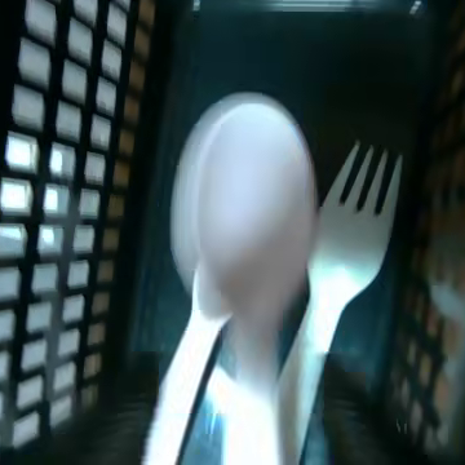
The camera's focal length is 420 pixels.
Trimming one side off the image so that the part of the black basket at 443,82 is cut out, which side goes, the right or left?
right
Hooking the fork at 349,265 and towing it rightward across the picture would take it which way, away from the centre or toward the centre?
away from the centre
